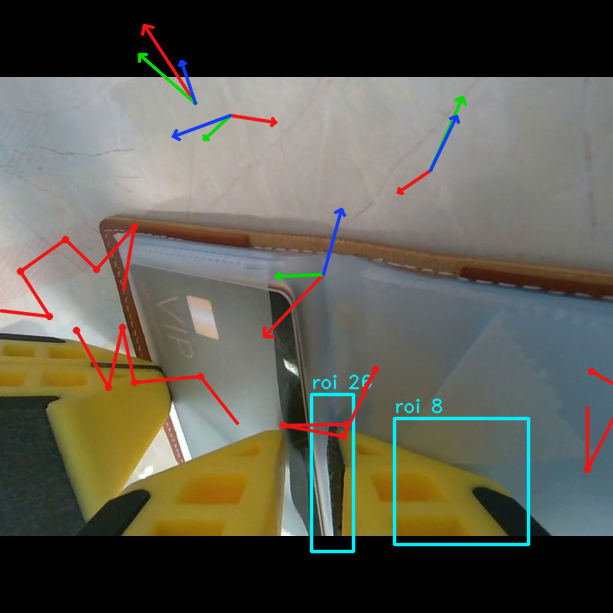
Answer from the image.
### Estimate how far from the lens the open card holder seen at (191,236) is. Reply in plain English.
The camera is 0.09 m from the open card holder seen at (191,236).

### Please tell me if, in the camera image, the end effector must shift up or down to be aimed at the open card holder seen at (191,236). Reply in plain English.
That's a move up.

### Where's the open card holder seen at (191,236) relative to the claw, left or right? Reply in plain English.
I'm going with left.

